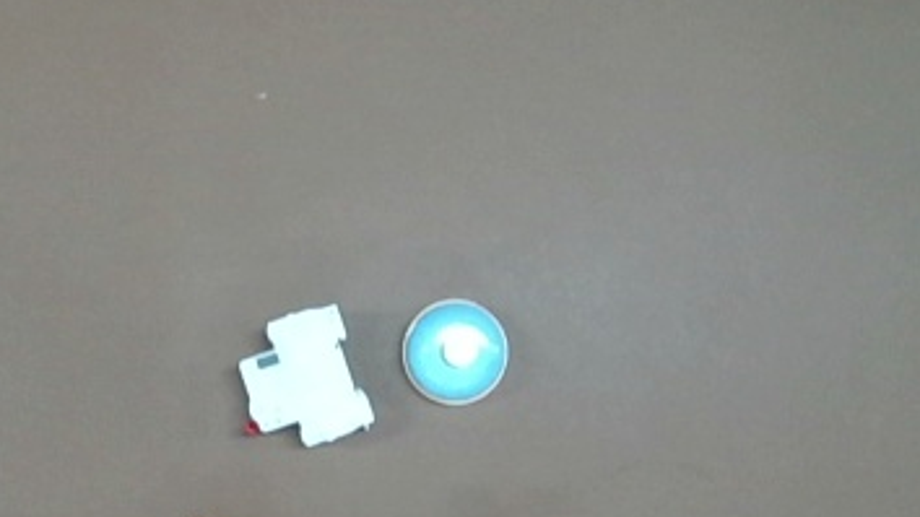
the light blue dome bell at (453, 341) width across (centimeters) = 6.1
